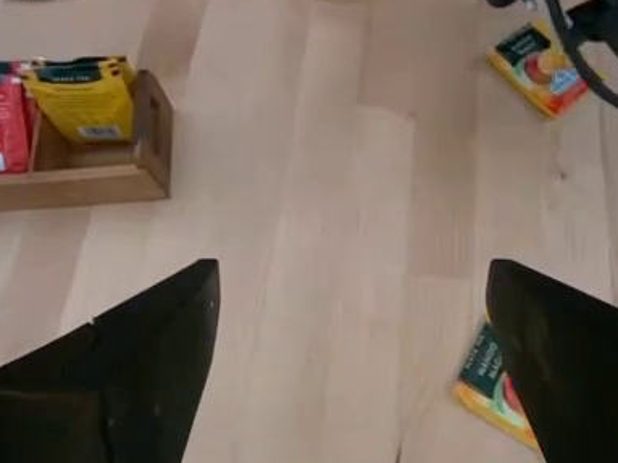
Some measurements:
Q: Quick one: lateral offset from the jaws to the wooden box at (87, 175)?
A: Left by 0.161 meters
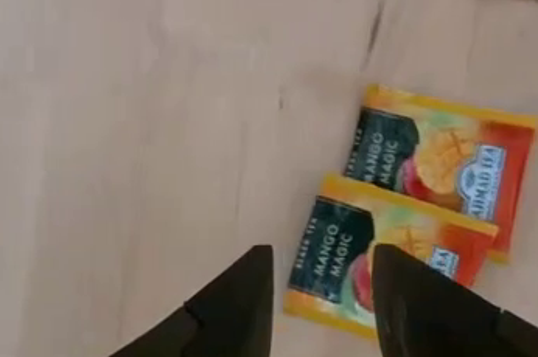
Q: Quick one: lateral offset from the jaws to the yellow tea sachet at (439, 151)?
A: Right by 0.065 meters
